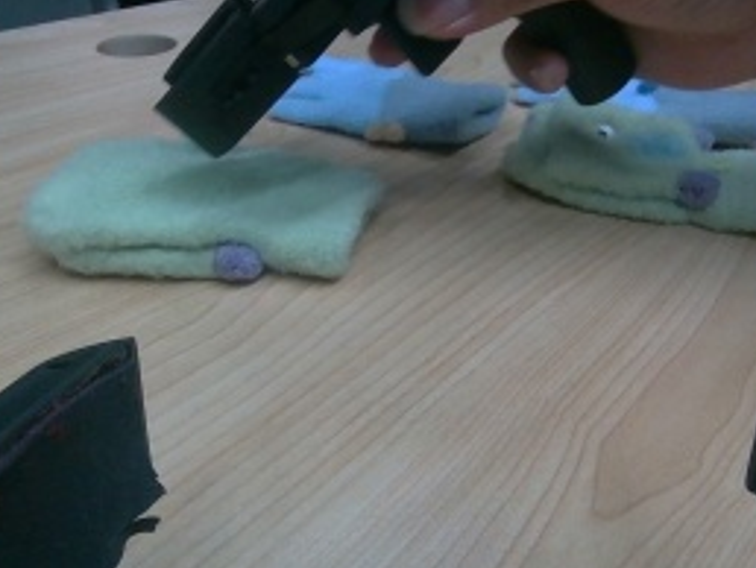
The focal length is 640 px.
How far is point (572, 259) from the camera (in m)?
0.233
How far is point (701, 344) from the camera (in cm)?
19.9
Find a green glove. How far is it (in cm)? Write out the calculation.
Location: (209, 215)
Opposite edges: (31, 201), (368, 220)
Apparent span = √((368 − 31)² + (220 − 201)²) = 338 px
True span ≈ 10.9 cm
Depth = focal length × true span / apparent span = 640 × 10.9 / 338 = 20.6 cm
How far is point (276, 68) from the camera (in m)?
0.184
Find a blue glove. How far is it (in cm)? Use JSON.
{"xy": [399, 109], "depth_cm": 30.2}
